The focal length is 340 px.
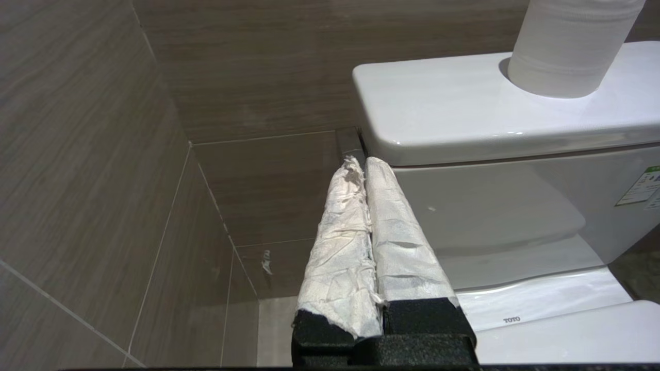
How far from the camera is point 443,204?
0.364 metres

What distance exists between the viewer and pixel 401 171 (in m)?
0.325

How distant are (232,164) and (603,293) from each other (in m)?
0.652

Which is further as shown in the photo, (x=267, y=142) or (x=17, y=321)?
(x=267, y=142)

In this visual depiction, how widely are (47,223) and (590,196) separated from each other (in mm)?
550

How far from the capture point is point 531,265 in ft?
1.632

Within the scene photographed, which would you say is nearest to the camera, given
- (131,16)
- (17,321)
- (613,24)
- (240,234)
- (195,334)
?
(17,321)

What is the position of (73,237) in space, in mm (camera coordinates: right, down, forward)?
(-221, 39, 283)

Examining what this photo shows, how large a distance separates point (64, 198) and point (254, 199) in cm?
44.2

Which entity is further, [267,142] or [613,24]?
[267,142]

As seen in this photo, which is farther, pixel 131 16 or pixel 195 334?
pixel 195 334

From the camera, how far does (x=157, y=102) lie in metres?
0.476

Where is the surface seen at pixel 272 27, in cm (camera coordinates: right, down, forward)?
(-8.4, -23.5, 47.2)

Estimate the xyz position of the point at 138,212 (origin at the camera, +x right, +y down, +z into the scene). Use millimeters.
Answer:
(-230, 24, 394)

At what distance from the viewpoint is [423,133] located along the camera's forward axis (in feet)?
1.021

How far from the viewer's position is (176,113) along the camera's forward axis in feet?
1.772

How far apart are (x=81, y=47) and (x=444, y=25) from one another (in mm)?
468

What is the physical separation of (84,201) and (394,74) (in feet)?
1.136

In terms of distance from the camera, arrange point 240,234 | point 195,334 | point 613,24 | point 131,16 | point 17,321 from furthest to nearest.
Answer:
point 240,234
point 195,334
point 131,16
point 613,24
point 17,321

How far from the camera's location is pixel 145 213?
1.356 feet

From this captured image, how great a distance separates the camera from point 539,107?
33.3cm

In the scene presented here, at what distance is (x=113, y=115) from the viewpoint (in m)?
0.364
